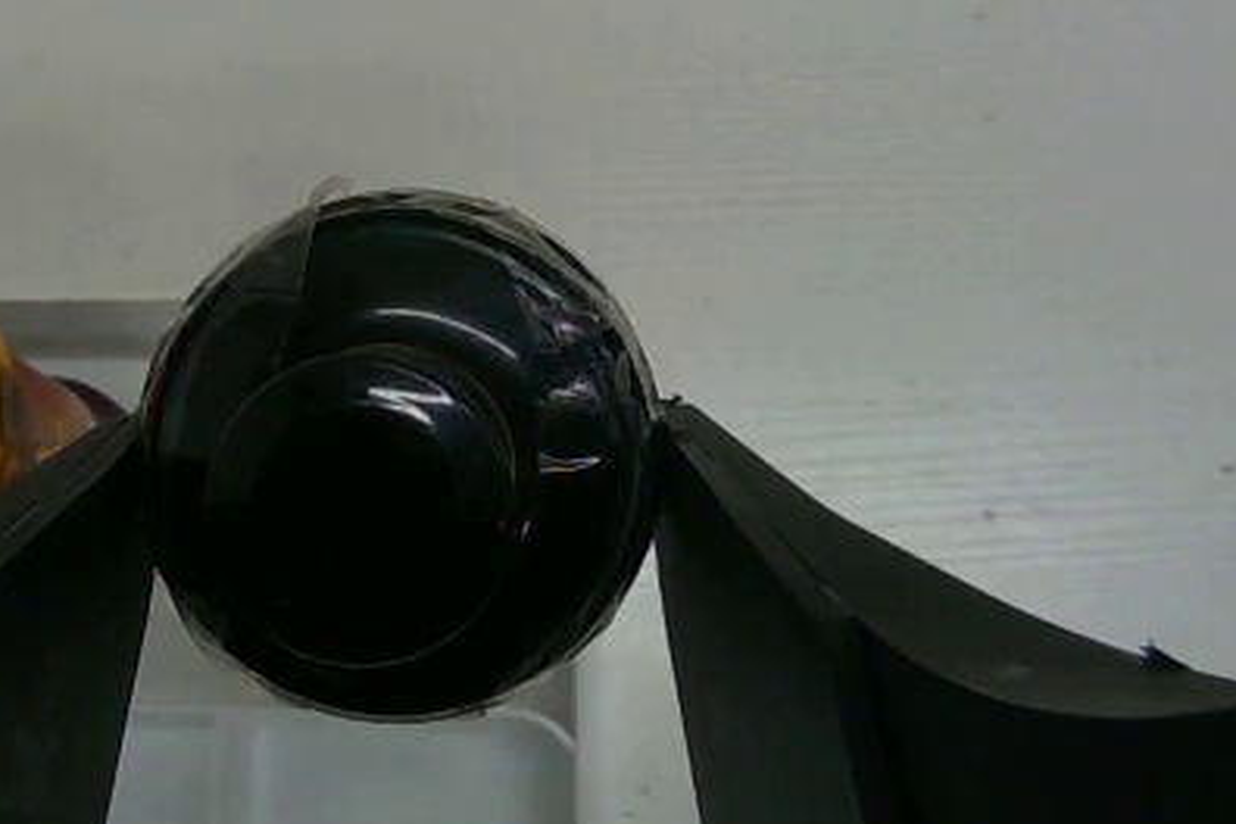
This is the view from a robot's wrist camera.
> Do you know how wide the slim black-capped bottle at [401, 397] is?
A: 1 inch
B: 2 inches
B: 2 inches
